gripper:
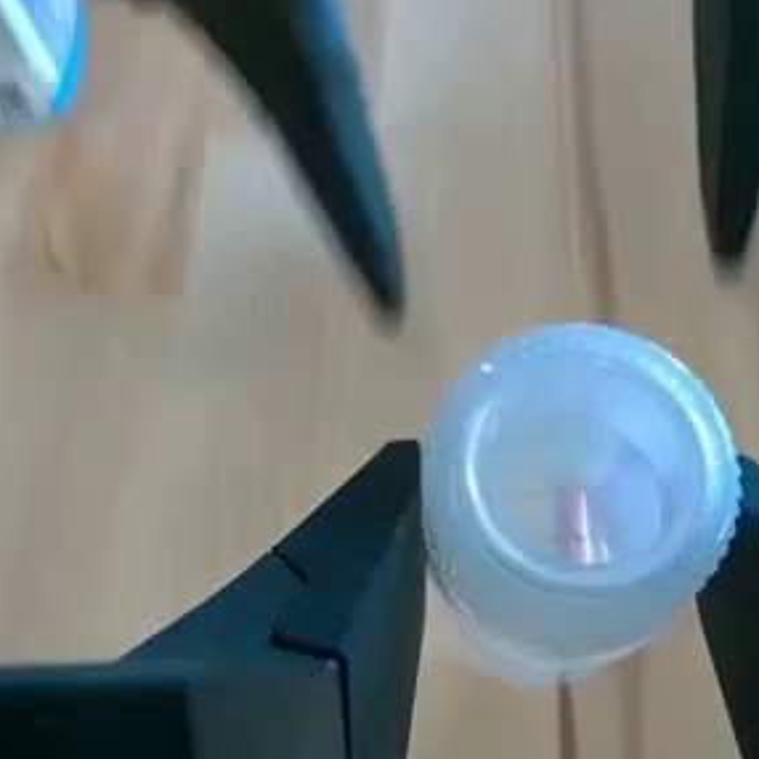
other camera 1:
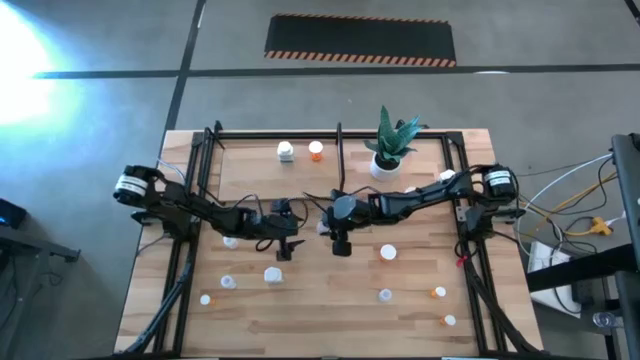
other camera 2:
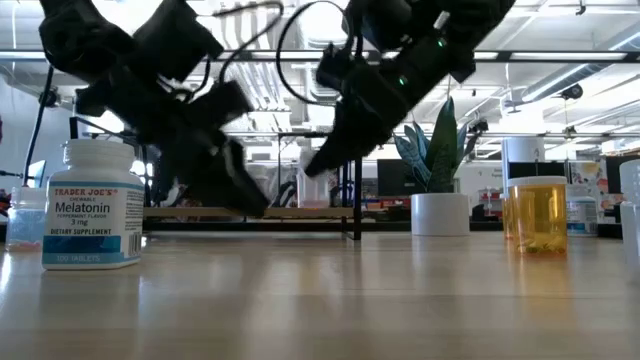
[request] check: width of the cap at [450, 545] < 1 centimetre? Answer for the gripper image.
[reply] Nope
